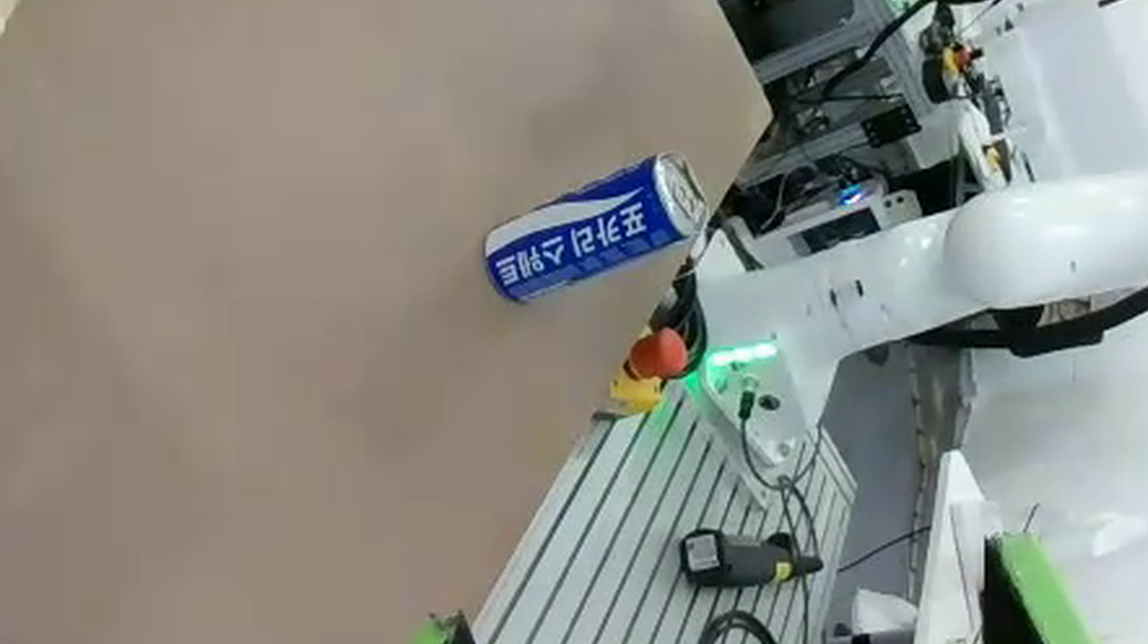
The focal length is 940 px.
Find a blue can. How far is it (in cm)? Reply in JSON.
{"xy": [645, 209], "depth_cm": 52.5}
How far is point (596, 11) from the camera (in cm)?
87.6
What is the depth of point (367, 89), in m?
0.550
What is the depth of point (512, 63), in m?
0.717
